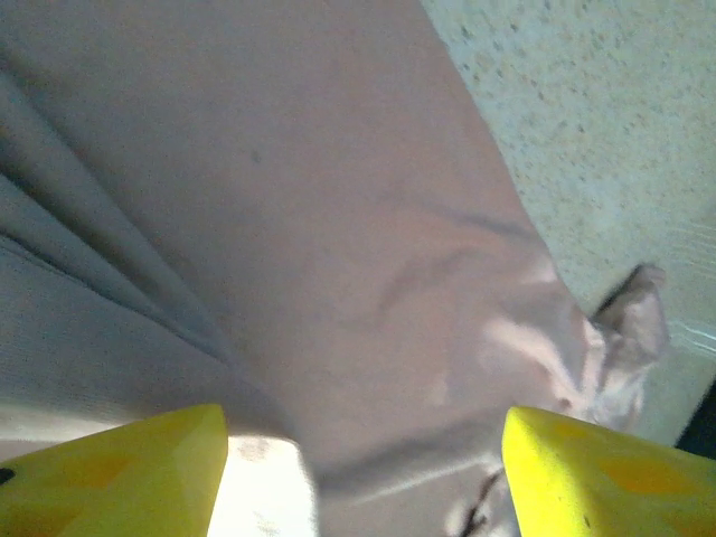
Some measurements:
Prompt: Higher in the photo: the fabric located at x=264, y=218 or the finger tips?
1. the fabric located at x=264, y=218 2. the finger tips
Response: 1

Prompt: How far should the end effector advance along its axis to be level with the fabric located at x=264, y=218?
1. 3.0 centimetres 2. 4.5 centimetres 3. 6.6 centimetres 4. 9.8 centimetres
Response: 3

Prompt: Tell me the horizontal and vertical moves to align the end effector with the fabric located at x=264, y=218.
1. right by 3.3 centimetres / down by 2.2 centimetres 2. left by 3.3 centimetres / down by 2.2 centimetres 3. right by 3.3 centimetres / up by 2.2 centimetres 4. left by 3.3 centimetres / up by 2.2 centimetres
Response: 4

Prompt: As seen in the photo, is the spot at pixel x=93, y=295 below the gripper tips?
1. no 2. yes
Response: 1

